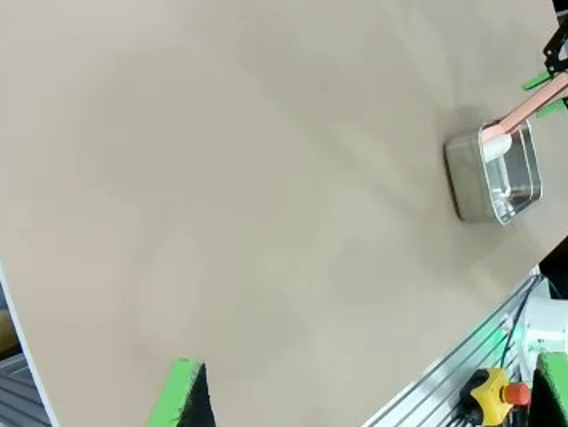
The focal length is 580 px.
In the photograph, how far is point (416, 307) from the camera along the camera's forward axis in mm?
600

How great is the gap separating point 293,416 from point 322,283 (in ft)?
0.39

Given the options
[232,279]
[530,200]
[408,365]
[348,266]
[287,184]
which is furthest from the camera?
[530,200]

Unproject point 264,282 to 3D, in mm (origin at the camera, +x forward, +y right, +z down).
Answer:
(457, -16, 54)

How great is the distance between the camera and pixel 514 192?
2.591 feet

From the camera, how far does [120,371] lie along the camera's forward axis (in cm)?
35.9

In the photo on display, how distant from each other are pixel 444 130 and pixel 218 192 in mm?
363

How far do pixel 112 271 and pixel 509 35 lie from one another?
2.614ft

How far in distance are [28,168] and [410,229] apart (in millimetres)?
404

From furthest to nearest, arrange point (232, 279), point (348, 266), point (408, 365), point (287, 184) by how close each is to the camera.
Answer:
point (408, 365) → point (348, 266) → point (287, 184) → point (232, 279)

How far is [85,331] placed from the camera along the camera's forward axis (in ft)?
1.14

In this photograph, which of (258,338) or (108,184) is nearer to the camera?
(108,184)

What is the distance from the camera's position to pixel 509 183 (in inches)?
31.28

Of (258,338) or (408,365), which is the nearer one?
(258,338)

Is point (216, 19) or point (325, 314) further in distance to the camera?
point (325, 314)

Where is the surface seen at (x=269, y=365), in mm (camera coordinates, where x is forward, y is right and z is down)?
(448, -13, 119)

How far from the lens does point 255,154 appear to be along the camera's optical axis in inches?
18.40

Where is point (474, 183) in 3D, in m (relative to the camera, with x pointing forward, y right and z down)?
(0.650, 0.220, -0.036)

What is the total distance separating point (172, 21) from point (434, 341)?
42.6 cm

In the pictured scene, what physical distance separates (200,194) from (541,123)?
754 mm

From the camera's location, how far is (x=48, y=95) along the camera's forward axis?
34.7cm

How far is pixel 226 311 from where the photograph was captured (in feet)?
1.40

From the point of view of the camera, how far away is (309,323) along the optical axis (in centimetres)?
48.5
